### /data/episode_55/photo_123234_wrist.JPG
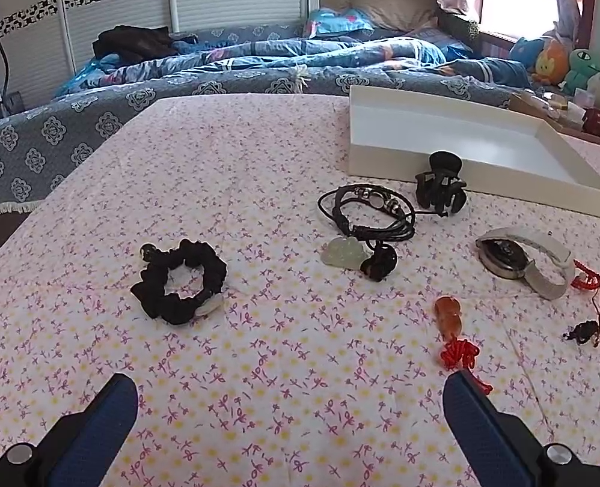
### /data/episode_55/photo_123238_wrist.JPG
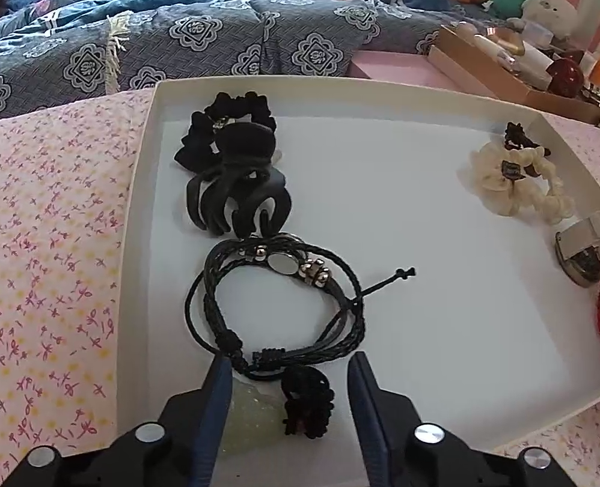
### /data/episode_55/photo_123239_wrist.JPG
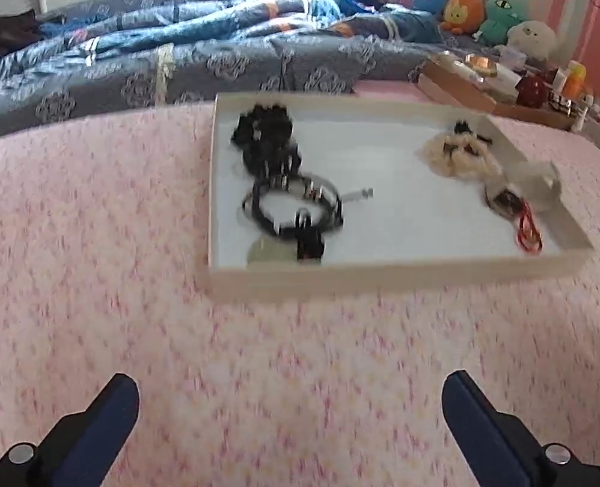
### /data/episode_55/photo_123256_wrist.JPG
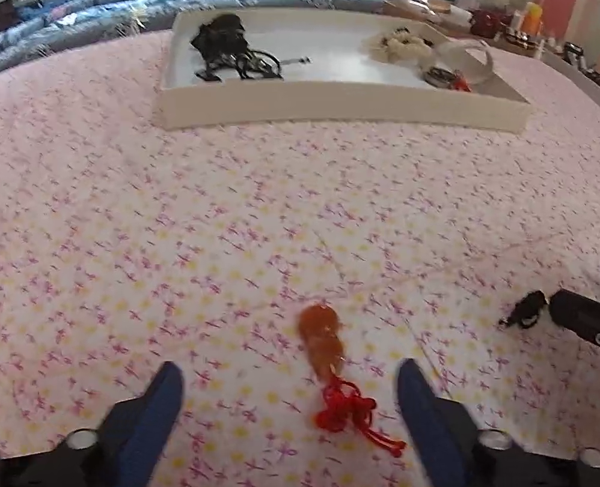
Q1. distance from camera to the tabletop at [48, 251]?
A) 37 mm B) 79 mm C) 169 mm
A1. C

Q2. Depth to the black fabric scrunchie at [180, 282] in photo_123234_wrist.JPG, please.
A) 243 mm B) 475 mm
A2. A

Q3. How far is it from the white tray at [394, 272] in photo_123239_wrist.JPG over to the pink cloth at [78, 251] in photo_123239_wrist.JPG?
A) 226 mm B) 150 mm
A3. A

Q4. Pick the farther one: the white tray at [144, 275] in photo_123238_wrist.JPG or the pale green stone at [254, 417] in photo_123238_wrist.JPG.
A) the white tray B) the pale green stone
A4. A

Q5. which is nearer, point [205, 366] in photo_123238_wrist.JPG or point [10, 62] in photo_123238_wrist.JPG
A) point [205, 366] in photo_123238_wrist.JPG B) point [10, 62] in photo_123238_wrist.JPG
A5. A

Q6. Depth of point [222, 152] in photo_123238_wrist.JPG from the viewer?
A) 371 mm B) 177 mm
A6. B

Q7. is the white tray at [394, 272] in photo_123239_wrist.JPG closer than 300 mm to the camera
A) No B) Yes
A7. B

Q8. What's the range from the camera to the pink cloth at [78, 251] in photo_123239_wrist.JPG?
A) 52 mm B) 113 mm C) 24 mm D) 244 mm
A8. D

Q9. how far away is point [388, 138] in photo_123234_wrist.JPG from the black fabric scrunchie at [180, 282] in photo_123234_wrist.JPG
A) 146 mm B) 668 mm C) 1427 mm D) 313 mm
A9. D

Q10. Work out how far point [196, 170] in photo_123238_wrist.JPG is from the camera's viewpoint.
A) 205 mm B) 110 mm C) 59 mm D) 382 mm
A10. A

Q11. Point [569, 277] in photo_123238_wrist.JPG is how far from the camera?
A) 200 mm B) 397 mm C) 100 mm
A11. A

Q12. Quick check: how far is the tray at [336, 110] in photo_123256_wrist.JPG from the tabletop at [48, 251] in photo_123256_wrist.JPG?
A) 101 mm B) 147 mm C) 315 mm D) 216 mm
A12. D

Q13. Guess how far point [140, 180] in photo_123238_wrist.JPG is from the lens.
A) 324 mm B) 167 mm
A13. B

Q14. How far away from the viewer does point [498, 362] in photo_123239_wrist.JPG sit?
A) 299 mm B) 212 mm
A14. B

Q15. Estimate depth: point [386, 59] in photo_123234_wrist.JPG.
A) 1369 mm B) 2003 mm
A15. A

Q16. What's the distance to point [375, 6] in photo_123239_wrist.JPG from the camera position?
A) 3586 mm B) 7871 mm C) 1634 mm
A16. C

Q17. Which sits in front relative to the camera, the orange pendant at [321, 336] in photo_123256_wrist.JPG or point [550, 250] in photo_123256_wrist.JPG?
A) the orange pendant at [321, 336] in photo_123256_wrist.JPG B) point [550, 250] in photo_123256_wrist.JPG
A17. A

